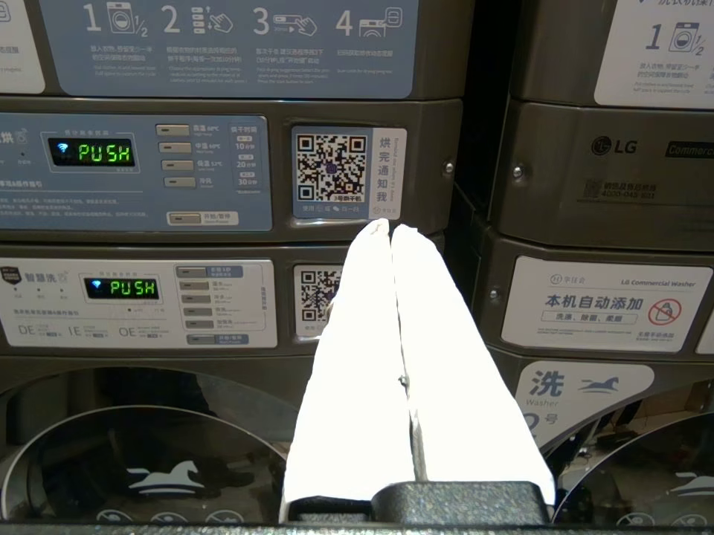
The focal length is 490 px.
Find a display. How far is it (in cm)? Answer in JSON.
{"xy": [75, 151], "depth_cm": 41.5}
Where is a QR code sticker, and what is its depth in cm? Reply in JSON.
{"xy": [330, 153], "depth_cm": 43.2}
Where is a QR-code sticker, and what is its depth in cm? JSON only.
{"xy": [317, 277], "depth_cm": 49.0}
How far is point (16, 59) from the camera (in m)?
0.380
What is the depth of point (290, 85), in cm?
39.9
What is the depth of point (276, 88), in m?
0.399
